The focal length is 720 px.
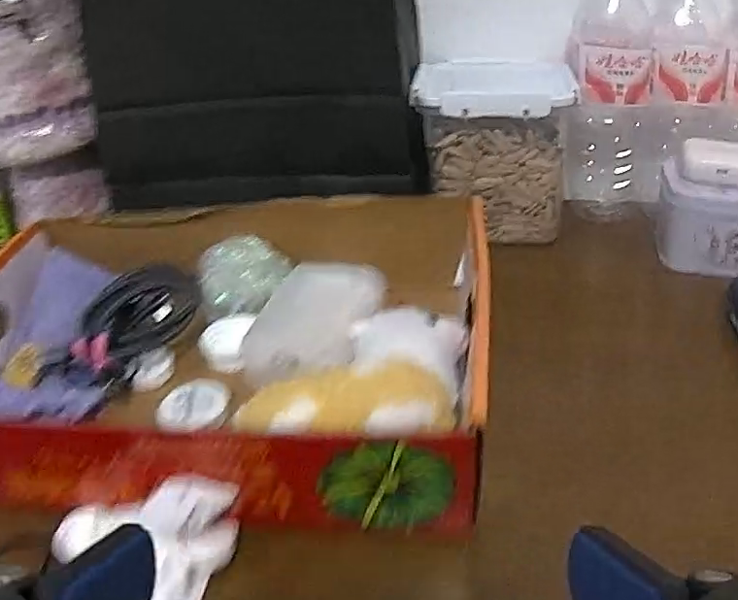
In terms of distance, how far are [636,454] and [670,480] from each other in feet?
0.08

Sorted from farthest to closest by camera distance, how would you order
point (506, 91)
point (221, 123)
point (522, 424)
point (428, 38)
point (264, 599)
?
point (428, 38) → point (221, 123) → point (506, 91) → point (522, 424) → point (264, 599)

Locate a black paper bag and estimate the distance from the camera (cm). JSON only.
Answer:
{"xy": [245, 21], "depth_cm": 49.0}

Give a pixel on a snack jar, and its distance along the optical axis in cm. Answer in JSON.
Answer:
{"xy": [494, 157], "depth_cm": 51.7}

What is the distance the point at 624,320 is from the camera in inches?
18.00

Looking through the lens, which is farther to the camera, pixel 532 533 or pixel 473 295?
pixel 473 295

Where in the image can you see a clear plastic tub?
(317, 314)

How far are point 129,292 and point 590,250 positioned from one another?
0.34 m

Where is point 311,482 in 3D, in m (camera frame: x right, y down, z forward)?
(-0.025, 0.078, 0.303)

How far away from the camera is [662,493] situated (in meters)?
0.33

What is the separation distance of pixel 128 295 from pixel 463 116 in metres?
0.27

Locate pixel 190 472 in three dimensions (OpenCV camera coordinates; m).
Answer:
(-0.079, 0.076, 0.307)

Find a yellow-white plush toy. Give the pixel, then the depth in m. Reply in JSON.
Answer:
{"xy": [363, 392], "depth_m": 0.323}

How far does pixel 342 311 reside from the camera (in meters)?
0.41

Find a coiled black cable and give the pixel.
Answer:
(146,303)

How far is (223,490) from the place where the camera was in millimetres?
311

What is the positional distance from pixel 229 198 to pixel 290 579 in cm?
33.8

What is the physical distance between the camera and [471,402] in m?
0.30

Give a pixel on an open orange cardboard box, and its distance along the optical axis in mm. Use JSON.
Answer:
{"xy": [210, 471], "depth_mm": 305}

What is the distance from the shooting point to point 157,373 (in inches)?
16.91

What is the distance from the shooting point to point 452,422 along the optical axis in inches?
12.57

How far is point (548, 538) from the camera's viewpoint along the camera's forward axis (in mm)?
313

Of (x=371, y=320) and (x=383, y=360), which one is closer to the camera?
(x=383, y=360)
